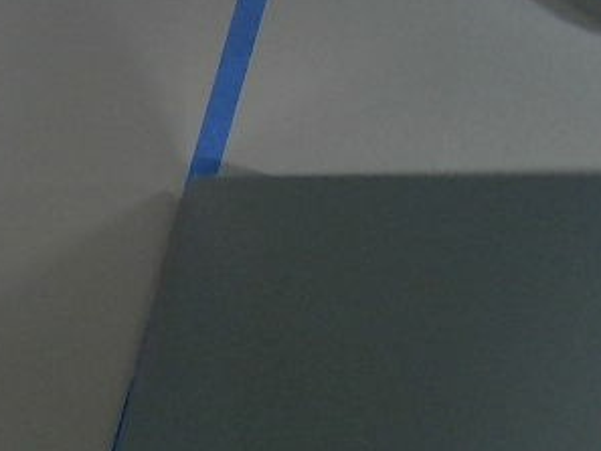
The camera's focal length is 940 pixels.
- How far does the camera sit from the surface at [389, 320]?
- 6.7 inches
- Tell me the distance from the viewpoint to the surface at [326, 35].
- 12.8 inches
- Find out if the surface at [3, 344] is farther than 30 inches from the camera
- no
- Measure the surface at [389, 320] to the surface at [118, 379], straight line.
- 6.2 inches
